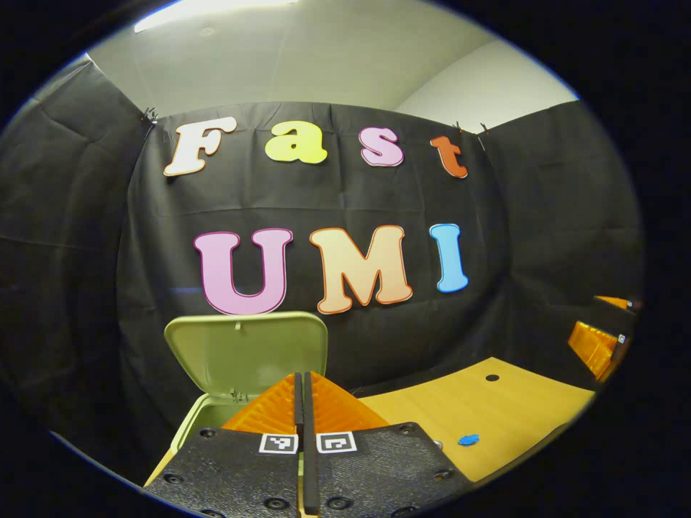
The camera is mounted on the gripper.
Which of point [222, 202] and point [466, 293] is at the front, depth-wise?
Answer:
Point [222, 202].
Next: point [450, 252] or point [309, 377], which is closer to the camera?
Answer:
Point [309, 377].
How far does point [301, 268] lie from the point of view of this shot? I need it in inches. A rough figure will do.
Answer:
26 in.
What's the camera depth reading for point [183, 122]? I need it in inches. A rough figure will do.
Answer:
23 in.
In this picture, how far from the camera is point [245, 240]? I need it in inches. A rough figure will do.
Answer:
24 in.
